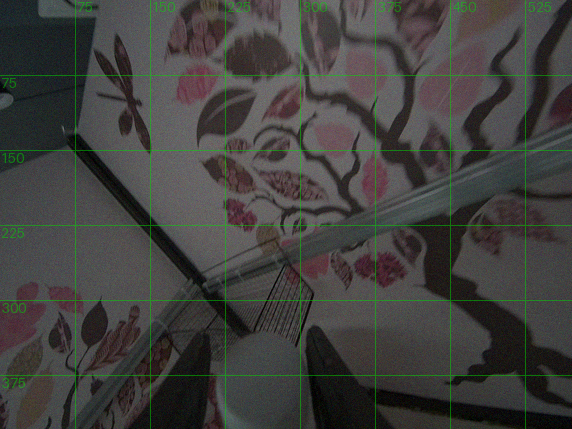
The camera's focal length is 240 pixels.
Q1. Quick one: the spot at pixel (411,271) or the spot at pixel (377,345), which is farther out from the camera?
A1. The spot at pixel (377,345)

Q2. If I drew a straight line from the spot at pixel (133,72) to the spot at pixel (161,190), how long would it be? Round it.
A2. 25 centimeters

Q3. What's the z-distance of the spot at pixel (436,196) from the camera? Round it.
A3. 31 centimeters

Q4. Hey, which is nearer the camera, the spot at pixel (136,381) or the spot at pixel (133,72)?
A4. The spot at pixel (133,72)

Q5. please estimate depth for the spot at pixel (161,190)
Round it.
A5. 57 centimeters

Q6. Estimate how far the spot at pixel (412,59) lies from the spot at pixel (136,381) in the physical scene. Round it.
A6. 76 centimeters

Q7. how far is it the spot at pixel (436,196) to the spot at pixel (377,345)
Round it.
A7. 39 centimeters

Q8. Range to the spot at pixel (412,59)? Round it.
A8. 28 centimeters

